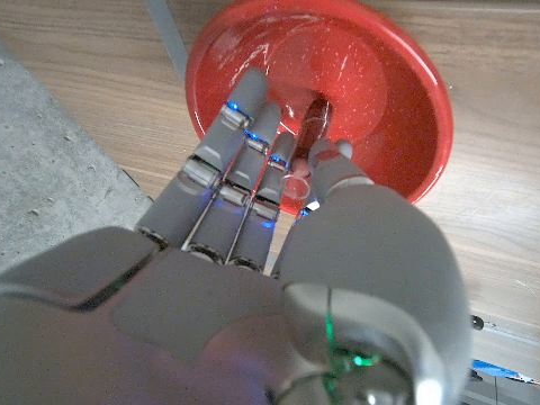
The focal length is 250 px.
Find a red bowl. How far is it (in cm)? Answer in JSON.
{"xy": [385, 78], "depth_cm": 16.2}
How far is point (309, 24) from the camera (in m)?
0.15
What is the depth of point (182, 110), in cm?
25.1
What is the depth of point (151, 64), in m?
0.22
